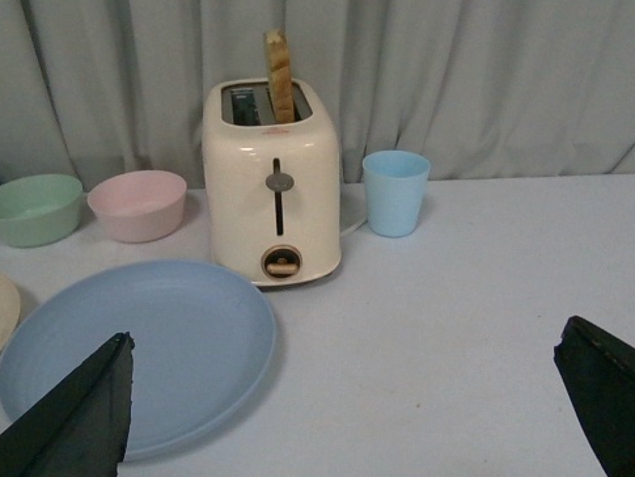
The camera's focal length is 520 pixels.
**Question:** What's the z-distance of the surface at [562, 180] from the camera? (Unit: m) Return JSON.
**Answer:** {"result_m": 0.759}

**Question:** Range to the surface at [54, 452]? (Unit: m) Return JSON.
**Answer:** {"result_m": 0.070}

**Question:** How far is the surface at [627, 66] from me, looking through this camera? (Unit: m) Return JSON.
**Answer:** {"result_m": 0.662}

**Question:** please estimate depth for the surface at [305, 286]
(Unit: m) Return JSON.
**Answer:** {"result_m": 0.547}

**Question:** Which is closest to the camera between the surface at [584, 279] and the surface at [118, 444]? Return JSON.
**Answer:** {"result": "surface at [118, 444]"}

